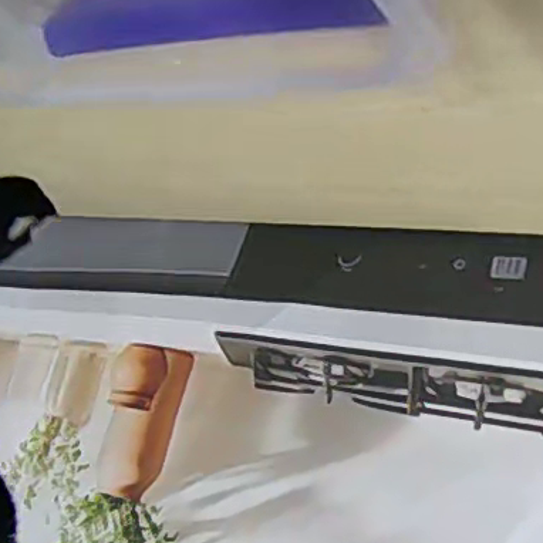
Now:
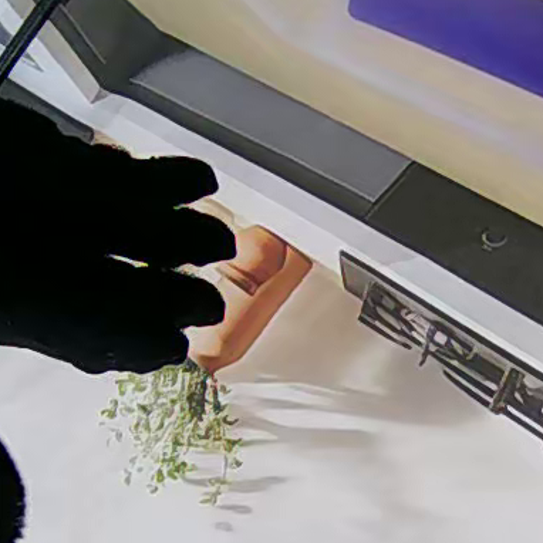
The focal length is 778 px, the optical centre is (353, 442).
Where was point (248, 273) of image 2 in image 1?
[138, 392]
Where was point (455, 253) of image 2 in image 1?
[316, 287]
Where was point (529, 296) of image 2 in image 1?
[398, 295]
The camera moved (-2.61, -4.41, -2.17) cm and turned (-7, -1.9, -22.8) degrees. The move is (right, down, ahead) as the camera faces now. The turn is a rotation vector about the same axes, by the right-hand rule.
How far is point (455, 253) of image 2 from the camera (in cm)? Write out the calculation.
In image 1: (316, 287)
Lens distortion: small
Without the rotation = (316, 287) rotated by (7, 1.9, 22.8) degrees = (425, 190)
Parallax in y = 190 − 253 = -63 px
Pixels from centre = 190 − 442 = -252 px
Depth = (focal length × move down − pixels from centre × move ahead) ÷ parallax = (778 × (-4.41) − (-252) × (-2.17)) ÷ (-63) = (-3430.98 − 546.84) ÷ (-63) = -3977.82 ÷ (-63) = 63.1 cm
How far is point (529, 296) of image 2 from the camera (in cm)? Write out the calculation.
In image 1: (398, 295)
Lens distortion: small
Without the rotation = (398, 295) rotated by (7, 1.9, 22.8) degrees = (499, 231)
Parallax in y = 231 − 296 = -65 px
Pixels from centre = 231 − 442 = -211 px
Depth = (focal length × move down − pixels from centre × move ahead) ÷ parallax = (778 × (-4.41) − (-211) × (-2.17)) ÷ (-65) = (-3430.98 − 457.87) ÷ (-65) = -3888.85 ÷ (-65) = 59.8 cm
